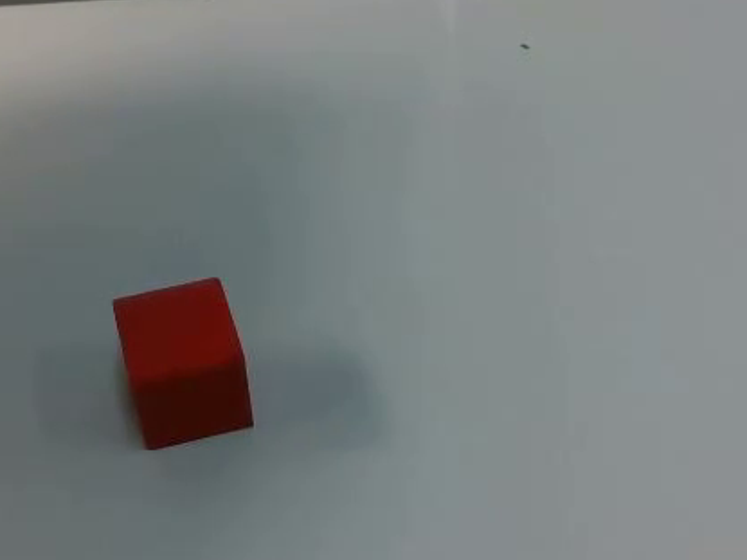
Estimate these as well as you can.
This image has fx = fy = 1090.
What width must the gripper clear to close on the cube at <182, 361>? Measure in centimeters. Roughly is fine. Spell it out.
Five centimetres
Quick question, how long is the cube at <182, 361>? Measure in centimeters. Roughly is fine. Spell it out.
Seven centimetres
